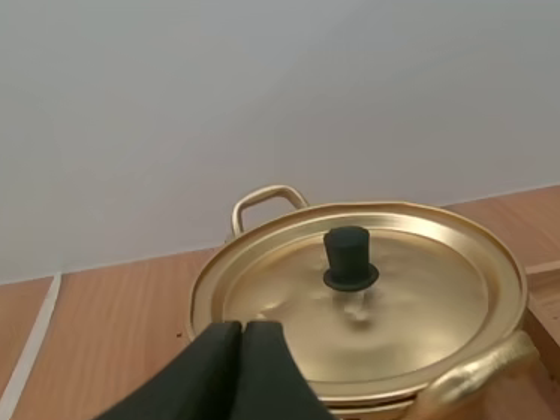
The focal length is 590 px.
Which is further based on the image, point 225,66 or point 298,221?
point 225,66

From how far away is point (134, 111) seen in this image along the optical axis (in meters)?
0.450

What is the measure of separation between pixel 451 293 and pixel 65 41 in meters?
0.322

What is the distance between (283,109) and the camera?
1.514ft

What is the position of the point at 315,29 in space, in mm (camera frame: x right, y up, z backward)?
(27, 137, -437)

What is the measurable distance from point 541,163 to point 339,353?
13.48 inches

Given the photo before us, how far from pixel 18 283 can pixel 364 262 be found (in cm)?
34.1

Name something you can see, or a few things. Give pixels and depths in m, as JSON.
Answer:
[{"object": "small black knob", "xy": [349, 259], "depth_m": 0.280}, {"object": "lid", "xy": [417, 277], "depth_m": 0.289}]

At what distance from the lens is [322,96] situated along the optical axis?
460 mm

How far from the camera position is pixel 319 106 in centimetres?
46.4

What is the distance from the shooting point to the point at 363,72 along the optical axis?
455mm

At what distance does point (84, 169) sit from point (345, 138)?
21.0cm

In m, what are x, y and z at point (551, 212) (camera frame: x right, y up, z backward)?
(0.226, -0.002, -0.474)

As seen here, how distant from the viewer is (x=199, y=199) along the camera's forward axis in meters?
0.488

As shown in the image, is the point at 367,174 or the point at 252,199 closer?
the point at 252,199

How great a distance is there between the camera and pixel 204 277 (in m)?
0.324

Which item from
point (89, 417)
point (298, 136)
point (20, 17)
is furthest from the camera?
point (298, 136)

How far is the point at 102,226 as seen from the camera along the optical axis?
1.606 feet
